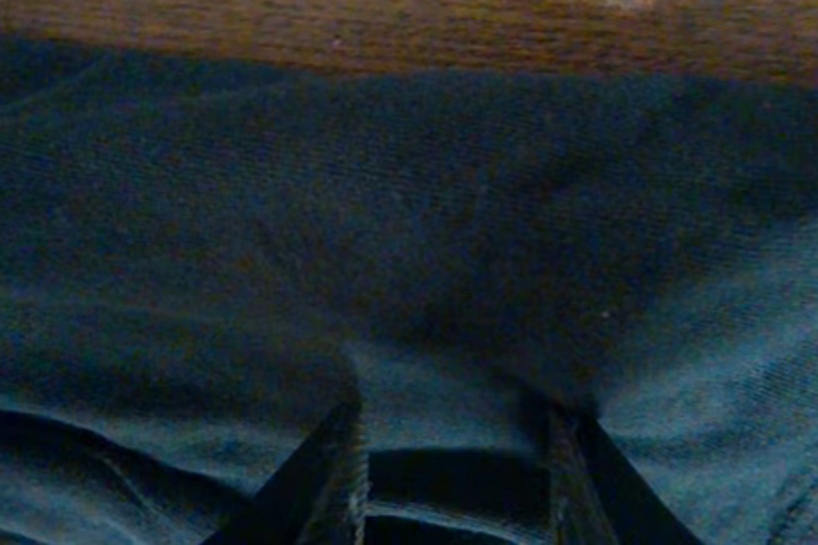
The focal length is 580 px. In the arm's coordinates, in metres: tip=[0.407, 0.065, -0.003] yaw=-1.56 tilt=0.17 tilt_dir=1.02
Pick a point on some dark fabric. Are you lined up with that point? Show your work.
Dark fabric: pixel (203, 245)
Going straight down, the gripper lands at: (440, 428)
Offset right in the picture ≈ -0.037 m
Offset up in the picture ≈ 0.031 m
Picture right, in the arm's axes = (cos(yaw), sin(yaw)) = (cos(-1.56), sin(-1.56)) = (0.011, -1.000)
Picture up, in the arm's axes = (-sin(yaw), cos(yaw)) = (1.000, 0.011)
Move = offset right * picture right + offset up * picture up = -0.037 * (0.011, -1.000) + 0.031 * (1.000, 0.011) = (0.031, 0.037) m
Target = tip + move = (0.407, 0.065) + (0.031, 0.037) = (0.438, 0.102) m
Length of the move = sqrt(0.031^2 + 0.037^2) = 0.048 m
Lined up (within 0.02 m)? 0.048 >= 0.02, so no
